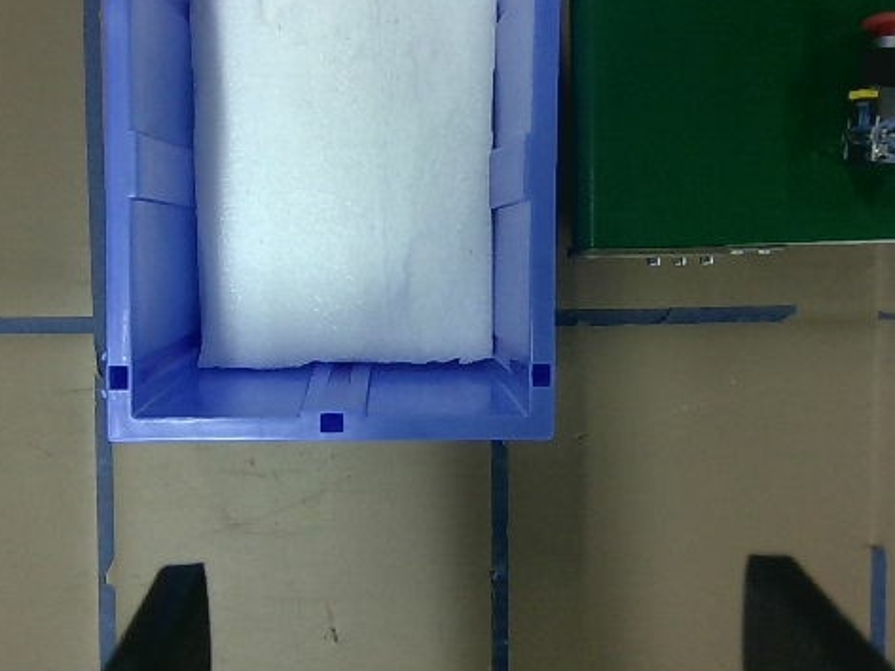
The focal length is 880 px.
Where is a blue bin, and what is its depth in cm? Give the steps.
Location: (158, 389)
Opposite edges: (105, 126), (554, 126)
Apparent size = 554 - 105 = 449 px
Physical size ≈ 20.1 cm
Distance from the camera = focal length * physical size / apparent size = 880 * 20.1 / 449 = 39.4 cm
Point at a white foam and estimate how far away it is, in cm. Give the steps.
Location: (344, 19)
Opposite edges: (196, 137), (490, 137)
Apparent size = 490 - 196 = 294 px
Physical size ≈ 16.6 cm
Distance from the camera = focal length * physical size / apparent size = 880 * 16.6 / 294 = 49.7 cm
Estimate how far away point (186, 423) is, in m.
0.393
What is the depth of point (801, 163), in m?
0.469
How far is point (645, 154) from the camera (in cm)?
46.4
